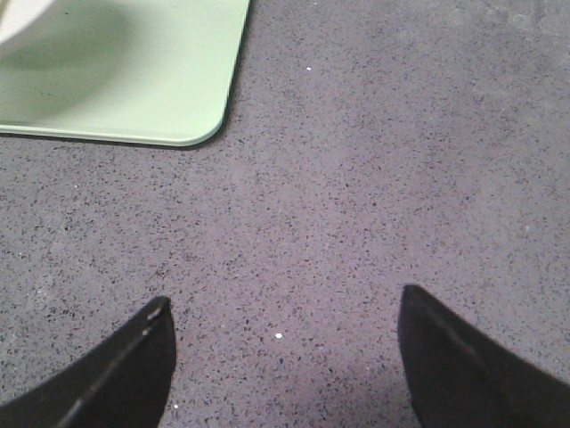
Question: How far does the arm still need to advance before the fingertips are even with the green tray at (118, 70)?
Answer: Around 342 mm to go.

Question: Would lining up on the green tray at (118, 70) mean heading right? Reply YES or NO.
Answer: NO.

